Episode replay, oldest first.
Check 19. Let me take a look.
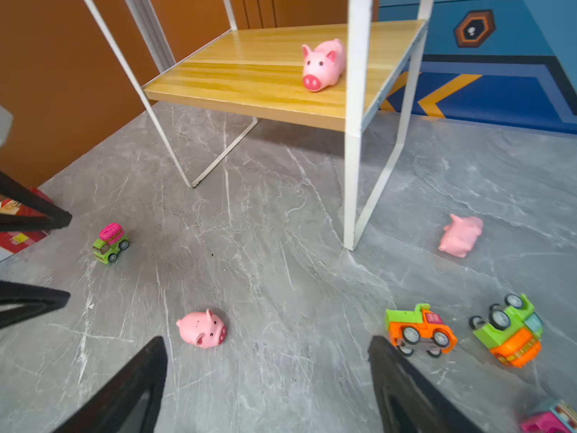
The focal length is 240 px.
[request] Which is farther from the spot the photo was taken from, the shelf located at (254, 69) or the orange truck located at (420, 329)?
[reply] The shelf
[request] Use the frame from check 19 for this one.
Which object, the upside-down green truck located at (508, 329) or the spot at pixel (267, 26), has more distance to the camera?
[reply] The spot at pixel (267, 26)
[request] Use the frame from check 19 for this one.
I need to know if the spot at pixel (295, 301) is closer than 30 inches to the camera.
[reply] Yes
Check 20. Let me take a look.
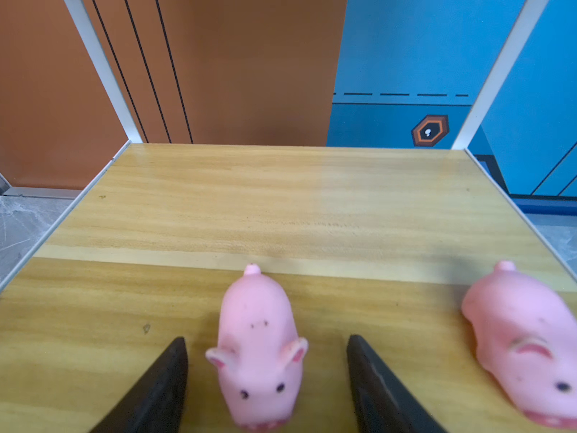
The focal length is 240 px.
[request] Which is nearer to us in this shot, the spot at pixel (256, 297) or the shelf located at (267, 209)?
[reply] The spot at pixel (256, 297)
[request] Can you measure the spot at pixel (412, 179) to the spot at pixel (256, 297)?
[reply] 5.8 inches
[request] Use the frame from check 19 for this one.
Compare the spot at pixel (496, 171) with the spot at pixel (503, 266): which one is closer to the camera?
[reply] The spot at pixel (503, 266)
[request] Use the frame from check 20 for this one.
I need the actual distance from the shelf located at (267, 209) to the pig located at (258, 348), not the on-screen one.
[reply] 3.5 inches
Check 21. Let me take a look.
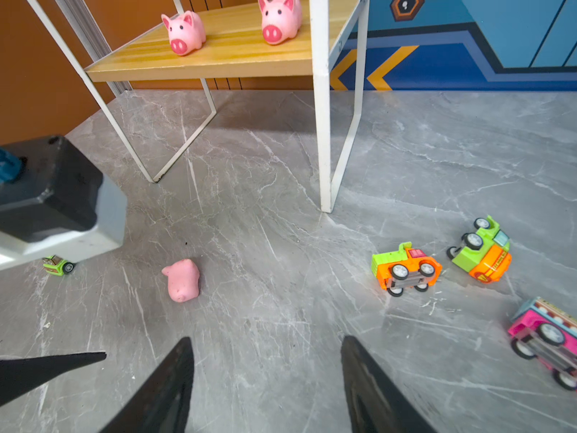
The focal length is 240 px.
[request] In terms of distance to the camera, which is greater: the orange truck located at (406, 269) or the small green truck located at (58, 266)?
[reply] The small green truck
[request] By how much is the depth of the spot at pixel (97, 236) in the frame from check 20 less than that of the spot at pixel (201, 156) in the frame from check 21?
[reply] 10.5 inches
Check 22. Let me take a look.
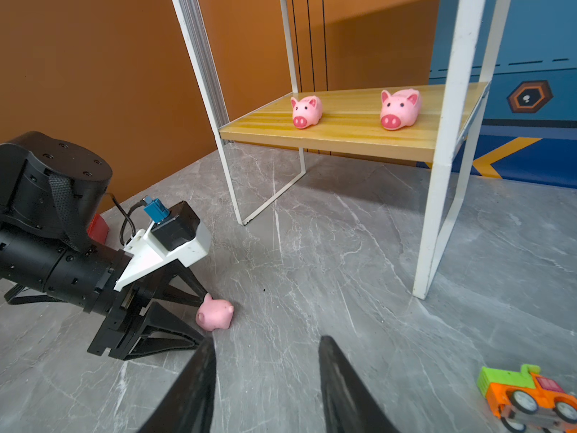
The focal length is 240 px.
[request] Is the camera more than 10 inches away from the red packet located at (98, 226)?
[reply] Yes
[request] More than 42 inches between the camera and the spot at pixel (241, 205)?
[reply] No
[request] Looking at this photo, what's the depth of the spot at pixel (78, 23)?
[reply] 19.4 inches
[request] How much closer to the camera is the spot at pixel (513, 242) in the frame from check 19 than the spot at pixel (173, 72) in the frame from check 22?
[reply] 15.4 inches
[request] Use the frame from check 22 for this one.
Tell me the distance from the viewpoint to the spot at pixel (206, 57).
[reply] 28.3 inches
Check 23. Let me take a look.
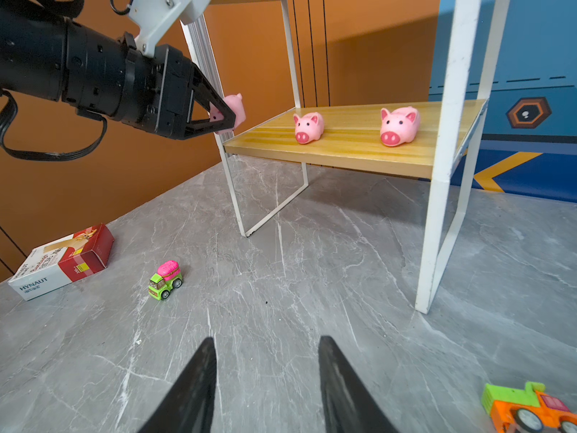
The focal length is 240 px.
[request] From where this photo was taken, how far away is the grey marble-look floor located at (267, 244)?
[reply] 16.5 inches
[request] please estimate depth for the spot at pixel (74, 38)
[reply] 5.9 inches
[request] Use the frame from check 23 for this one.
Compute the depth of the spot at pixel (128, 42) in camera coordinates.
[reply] 7.2 inches
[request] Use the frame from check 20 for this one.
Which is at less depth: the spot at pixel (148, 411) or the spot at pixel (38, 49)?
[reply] The spot at pixel (148, 411)
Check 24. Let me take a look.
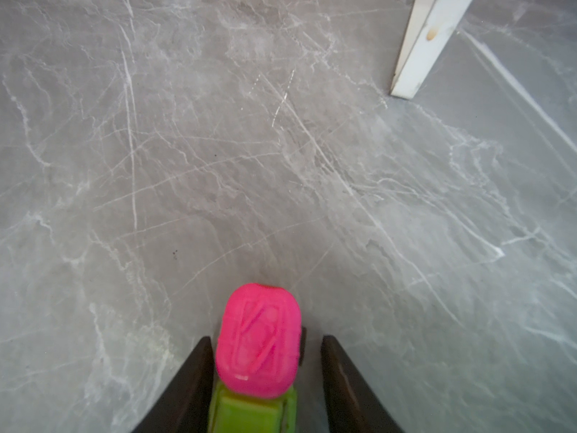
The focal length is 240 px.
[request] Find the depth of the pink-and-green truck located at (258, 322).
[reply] 2.9 inches
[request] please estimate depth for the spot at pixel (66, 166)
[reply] 4.8 inches
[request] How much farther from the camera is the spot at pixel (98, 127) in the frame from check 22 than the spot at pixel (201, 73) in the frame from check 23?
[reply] 14.0 inches
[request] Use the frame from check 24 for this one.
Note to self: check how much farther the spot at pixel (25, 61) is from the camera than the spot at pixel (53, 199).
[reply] 1.1 inches
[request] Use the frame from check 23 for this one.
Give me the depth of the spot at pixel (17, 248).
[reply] 19.9 inches
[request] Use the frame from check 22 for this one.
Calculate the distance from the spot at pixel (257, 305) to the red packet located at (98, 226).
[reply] 15.2 inches
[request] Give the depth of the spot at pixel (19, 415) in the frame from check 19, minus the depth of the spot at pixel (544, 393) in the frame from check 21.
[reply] 2.0 inches
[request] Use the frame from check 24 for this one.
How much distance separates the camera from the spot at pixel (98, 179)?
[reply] 4.8 inches
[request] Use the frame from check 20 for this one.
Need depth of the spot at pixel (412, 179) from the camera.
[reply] 7.2 inches
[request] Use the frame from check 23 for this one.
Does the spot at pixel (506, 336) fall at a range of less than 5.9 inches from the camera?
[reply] No
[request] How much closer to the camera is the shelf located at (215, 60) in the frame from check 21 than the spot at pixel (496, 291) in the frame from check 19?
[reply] 2.0 inches
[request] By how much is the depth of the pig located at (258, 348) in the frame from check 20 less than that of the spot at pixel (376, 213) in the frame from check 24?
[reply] 1.6 inches
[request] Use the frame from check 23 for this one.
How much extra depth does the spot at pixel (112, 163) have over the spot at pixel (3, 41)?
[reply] 19.1 inches
